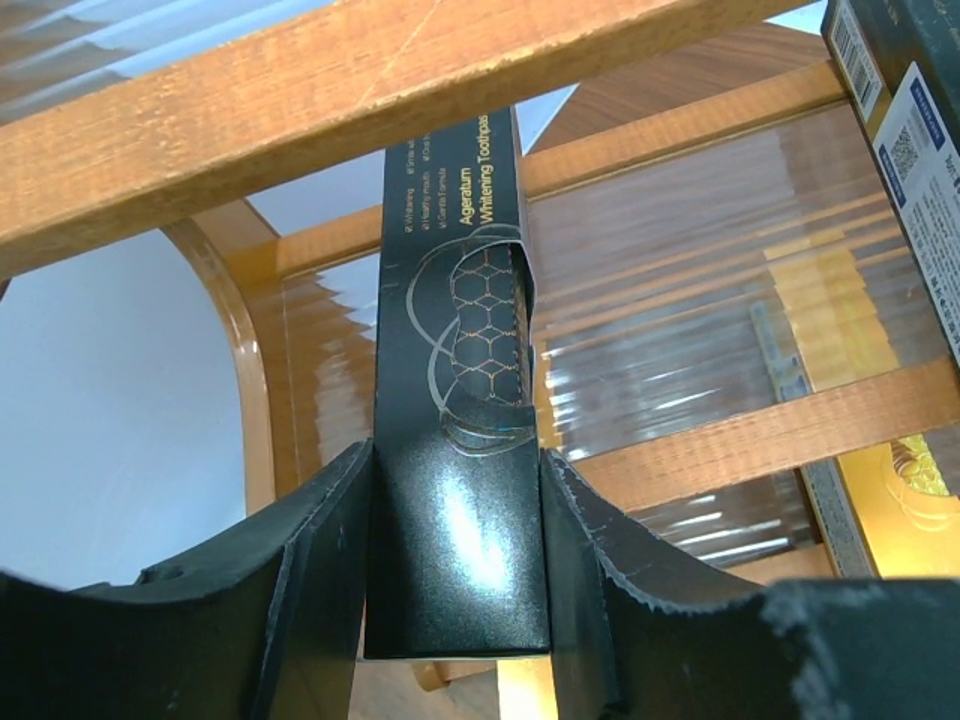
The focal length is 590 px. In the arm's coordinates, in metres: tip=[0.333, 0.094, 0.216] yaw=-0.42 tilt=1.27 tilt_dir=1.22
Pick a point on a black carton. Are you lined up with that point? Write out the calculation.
Black carton: at (458, 300)
Going straight down, the gripper lands at: (457, 461)
Offset right in the picture ≈ 0.003 m
Offset up in the picture ≈ 0.041 m
Picture right, in the arm's axes = (cos(yaw), sin(yaw)) = (cos(-0.42), sin(-0.42)) = (0.913, -0.408)
Picture up, in the arm's axes = (-sin(yaw), cos(yaw)) = (0.408, 0.913)
Move = offset right · picture right + offset up · picture up = 0.003 · (0.913, -0.408) + 0.041 · (0.408, 0.913) = (0.019, 0.036) m
New position = tip + move = (0.333, 0.094) + (0.019, 0.036) = (0.352, 0.130) m
Length of the move = √(0.019² + 0.036²) = 0.041 m
Lined up (within 0.02 m)? 0.041 ≥ 0.02, so no
